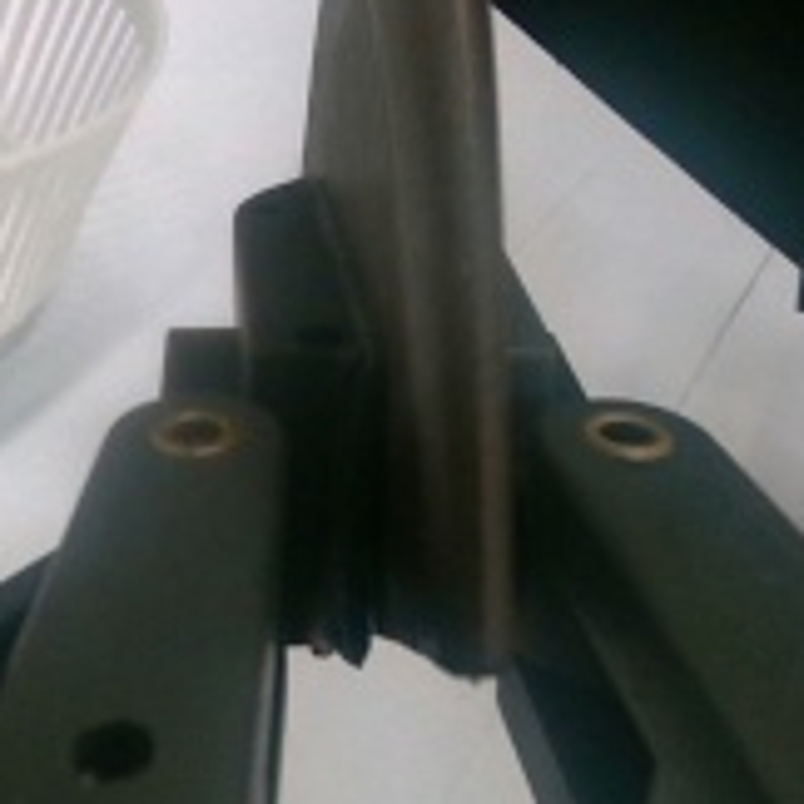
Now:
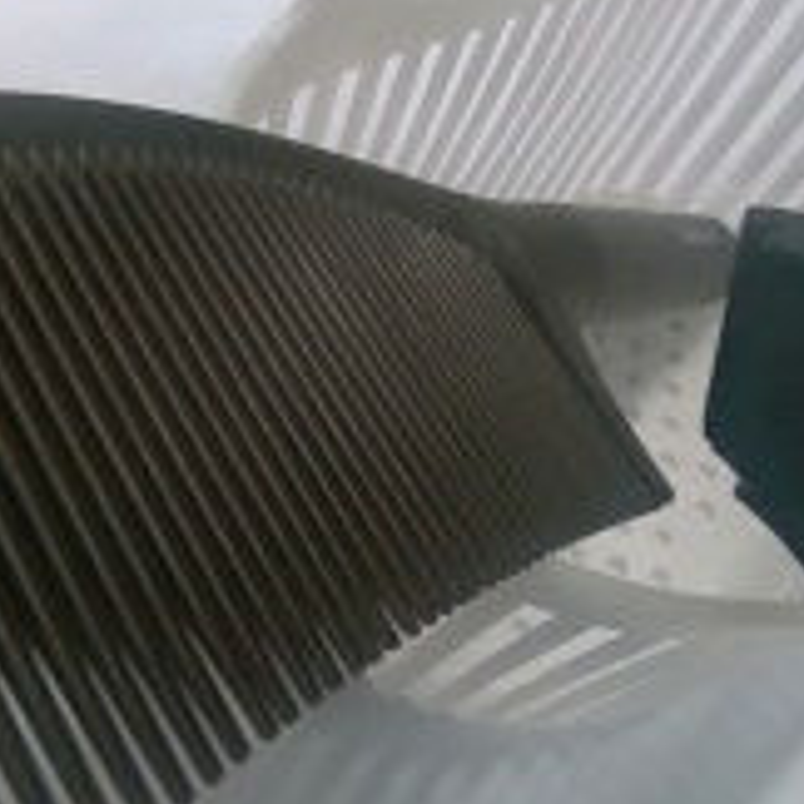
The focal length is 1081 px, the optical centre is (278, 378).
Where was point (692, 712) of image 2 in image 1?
out of view
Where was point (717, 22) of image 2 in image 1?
out of view
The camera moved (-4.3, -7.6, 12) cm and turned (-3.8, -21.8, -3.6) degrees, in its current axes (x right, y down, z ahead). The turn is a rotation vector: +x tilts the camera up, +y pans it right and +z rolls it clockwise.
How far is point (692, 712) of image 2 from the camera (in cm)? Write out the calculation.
Match in image 1: out of view, so can't triangulate
Depth by eye ≈ 19.2 cm
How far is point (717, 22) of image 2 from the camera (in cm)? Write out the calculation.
Match in image 1: out of view, so can't triangulate
Depth by eye ≈ 18.1 cm
